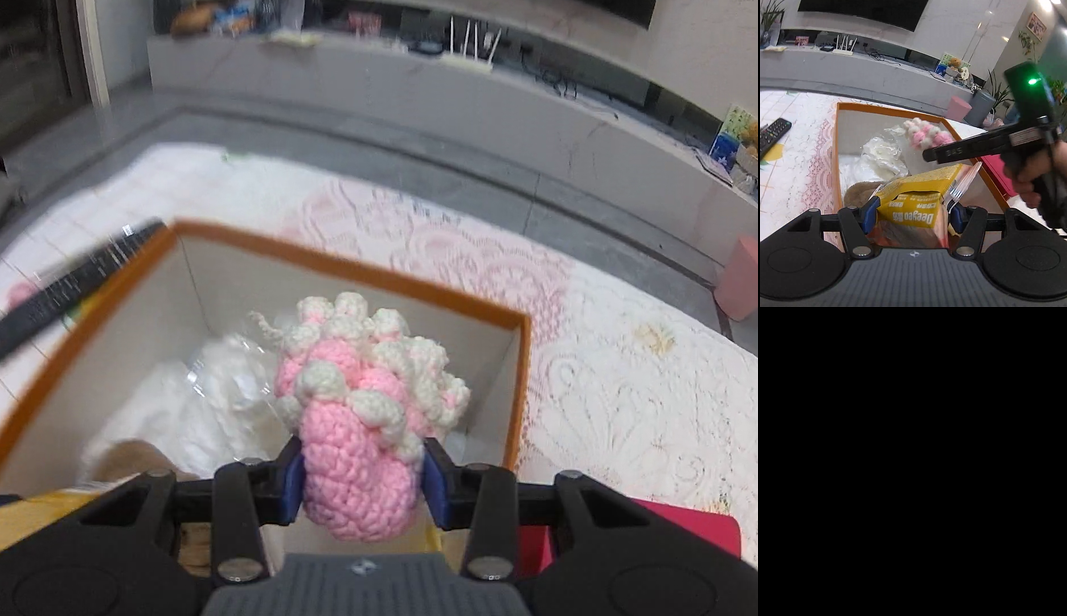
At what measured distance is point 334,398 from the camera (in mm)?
119

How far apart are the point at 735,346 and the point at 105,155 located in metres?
1.934

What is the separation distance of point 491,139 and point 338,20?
897 millimetres

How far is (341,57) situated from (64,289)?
1.479m

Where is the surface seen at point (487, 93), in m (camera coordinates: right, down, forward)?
(0.378, -0.754, 1.334)

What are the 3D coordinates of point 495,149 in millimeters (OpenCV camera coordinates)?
(427, -590, 1467)

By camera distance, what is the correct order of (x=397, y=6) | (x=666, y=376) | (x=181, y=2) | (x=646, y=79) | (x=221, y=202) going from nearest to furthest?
(x=666, y=376) → (x=221, y=202) → (x=646, y=79) → (x=397, y=6) → (x=181, y=2)

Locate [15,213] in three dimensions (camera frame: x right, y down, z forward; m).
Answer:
(-1.311, -0.385, 1.108)

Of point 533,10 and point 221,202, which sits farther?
point 533,10

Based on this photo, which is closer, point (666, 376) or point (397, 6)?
point (666, 376)

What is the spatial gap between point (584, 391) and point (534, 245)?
18.9 centimetres

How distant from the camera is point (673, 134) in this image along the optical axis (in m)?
1.271

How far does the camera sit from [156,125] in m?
1.536

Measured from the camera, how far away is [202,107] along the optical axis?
1652 millimetres

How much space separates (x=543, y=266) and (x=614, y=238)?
1015 mm

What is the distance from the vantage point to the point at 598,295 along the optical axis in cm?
41.5

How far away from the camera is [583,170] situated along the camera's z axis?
53.20 inches

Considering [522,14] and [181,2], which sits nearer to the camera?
[522,14]

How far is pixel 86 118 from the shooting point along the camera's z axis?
1.663m

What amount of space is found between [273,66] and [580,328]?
1719mm

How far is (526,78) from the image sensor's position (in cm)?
133.4

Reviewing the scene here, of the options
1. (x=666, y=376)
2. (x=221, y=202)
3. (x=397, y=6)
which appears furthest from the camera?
(x=397, y=6)

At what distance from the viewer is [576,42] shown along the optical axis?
4.084 ft
